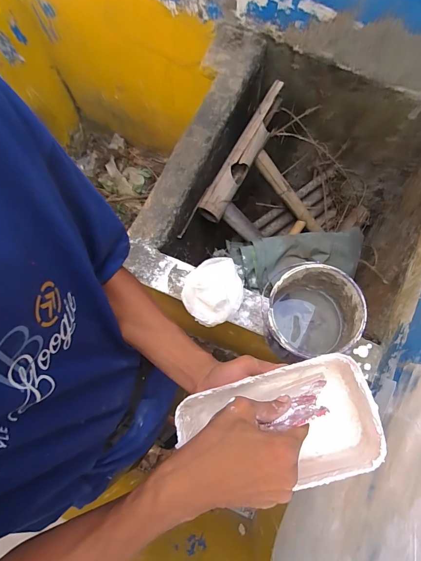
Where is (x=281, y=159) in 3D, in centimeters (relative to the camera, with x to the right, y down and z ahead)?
(33.1, -48.5, 147.2)

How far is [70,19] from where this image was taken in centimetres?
140.6

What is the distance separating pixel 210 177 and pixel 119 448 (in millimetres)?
814

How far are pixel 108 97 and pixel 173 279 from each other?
3.691ft

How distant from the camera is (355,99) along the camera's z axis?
1097mm

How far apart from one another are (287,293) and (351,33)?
2.466 feet

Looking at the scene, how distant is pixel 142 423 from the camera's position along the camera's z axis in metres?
0.531

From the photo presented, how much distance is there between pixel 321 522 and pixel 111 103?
1.750 metres

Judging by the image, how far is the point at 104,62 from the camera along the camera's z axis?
1477 millimetres

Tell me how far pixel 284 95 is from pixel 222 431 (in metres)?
1.238

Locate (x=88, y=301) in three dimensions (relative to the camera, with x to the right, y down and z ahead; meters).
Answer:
(-0.126, 0.033, 0.355)

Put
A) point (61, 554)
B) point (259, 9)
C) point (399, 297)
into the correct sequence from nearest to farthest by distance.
point (61, 554), point (399, 297), point (259, 9)

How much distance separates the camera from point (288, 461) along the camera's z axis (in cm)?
21.4

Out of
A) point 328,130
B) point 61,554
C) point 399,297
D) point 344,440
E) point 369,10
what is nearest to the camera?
point 61,554

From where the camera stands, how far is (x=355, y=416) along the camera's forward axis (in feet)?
1.025

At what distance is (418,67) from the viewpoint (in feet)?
3.078

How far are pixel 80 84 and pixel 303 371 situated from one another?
167.7 centimetres

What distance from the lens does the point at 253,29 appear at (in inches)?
43.19

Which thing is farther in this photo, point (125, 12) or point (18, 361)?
point (125, 12)

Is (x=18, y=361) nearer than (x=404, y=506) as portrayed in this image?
Yes

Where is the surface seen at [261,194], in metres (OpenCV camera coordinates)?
(0.248, -0.344, 1.493)

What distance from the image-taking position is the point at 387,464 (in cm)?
47.7
